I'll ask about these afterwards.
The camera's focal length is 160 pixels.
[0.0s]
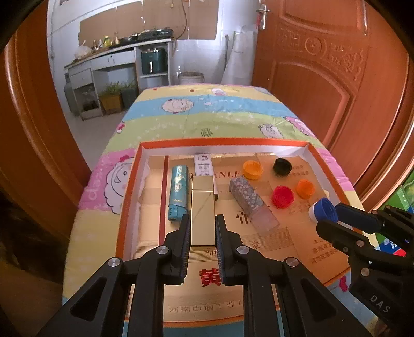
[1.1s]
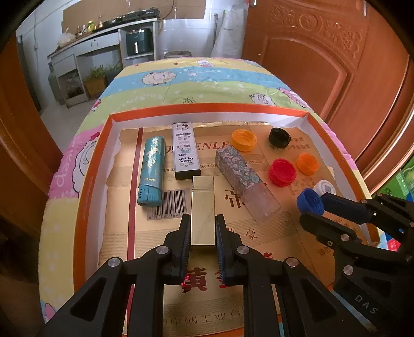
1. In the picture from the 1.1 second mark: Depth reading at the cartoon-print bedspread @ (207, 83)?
About 30.1 cm
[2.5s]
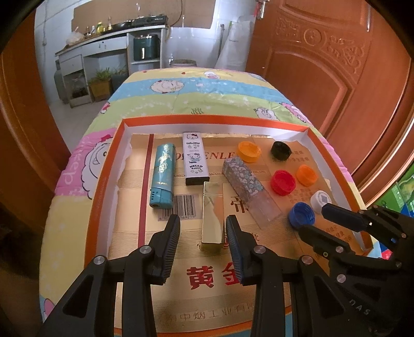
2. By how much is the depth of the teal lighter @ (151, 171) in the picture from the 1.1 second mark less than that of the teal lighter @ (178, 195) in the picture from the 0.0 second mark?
4.2 cm
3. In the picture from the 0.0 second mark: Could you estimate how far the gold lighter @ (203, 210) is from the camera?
About 12.0 cm
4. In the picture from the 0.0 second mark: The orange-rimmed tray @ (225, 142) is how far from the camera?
About 24.5 cm
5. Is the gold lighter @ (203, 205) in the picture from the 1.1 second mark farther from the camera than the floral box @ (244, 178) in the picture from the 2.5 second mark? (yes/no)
No
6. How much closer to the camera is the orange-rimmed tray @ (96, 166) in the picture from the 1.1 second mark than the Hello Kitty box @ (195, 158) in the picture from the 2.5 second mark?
4.3 cm
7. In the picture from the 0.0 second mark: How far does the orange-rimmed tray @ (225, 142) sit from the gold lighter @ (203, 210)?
About 15.2 cm
